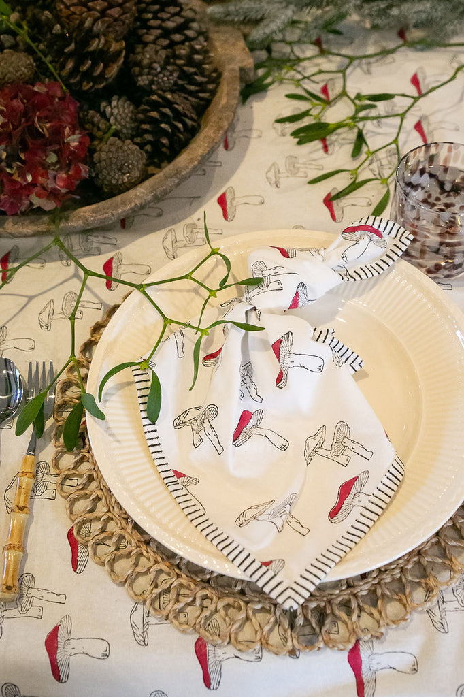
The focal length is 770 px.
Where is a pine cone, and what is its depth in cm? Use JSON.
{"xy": [77, 52], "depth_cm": 66.2}
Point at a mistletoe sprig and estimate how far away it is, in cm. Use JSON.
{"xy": [146, 365], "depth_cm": 53.6}
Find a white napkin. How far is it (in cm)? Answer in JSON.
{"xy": [278, 419], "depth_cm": 53.3}
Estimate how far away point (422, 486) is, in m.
0.505
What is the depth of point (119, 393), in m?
0.553
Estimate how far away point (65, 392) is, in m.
0.584
